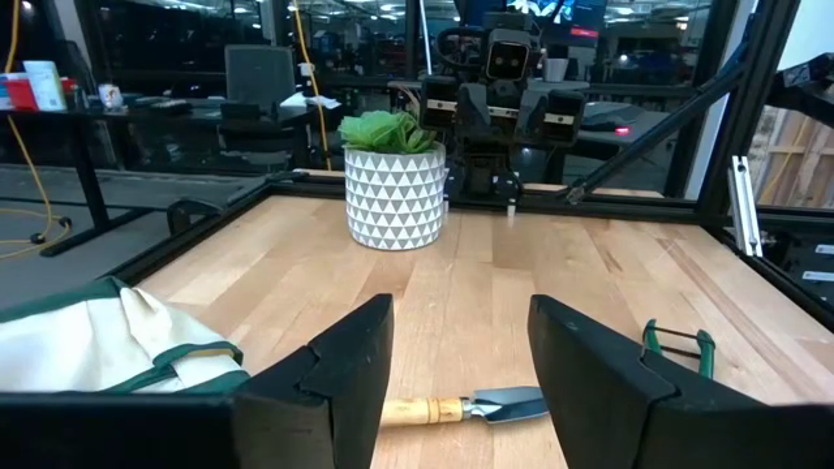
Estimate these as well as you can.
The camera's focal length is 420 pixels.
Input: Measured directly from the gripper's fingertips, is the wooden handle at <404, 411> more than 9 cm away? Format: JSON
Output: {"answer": true}
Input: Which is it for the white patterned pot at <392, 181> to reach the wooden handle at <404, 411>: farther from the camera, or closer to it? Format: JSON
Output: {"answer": "closer"}
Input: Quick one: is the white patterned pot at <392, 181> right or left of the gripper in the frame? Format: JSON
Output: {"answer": "left"}
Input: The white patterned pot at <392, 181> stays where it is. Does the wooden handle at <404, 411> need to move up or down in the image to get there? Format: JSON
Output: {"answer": "up"}
